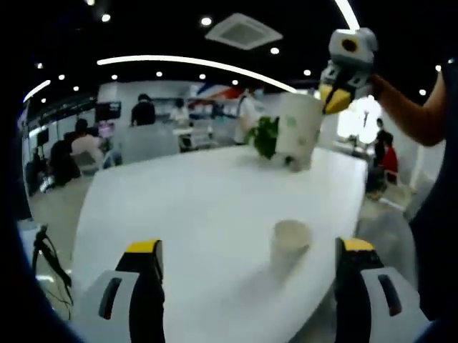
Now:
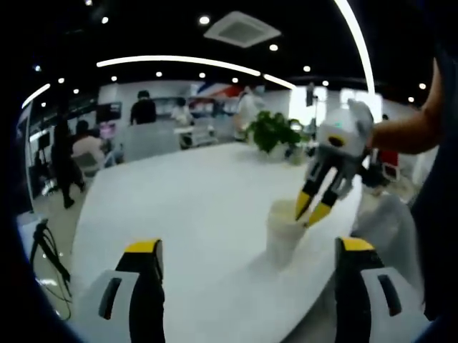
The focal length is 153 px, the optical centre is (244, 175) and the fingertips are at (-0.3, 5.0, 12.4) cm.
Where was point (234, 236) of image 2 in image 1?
[236, 244]
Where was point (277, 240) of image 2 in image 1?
[280, 252]
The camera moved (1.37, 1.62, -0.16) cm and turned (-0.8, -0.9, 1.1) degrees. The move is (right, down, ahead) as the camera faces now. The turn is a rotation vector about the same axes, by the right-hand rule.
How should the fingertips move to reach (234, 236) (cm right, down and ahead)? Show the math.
Same point in image 1: (236, 244)
Lens distortion: small
Corrected for the turn = (236, 244) rotated by (0.8, 0.9, -1.1) degrees = (240, 242)
Shift in x = 240 − 234 = 6 px, too small to triangulate
Estimated depth ≈ 34.4 cm
Right of the camera ≈ -2.5 cm
Down from the camera ≈ 14.4 cm
From the fingertips = (right, down, depth) − fingertips = (-2.5, 14.4, 34.4) − (-0.3, 5.0, 12.4) = (-2.2, 9.4, 22.0) cm
Between the fingers? no
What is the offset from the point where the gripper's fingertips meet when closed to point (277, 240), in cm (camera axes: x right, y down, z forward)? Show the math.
Same point in image 1: (280, 252)
Lens distortion: too large to triangulate
Estimated depth ≈ 23.9 cm
Right of the camera ≈ 5.5 cm
Down from the camera ≈ 11.0 cm
From the fingertips = (right, down, depth) − fingertips = (5.5, 11.0, 23.9) − (-0.3, 5.0, 12.4) = (5.8, 6.0, 11.5) cm
Between the fingers? no
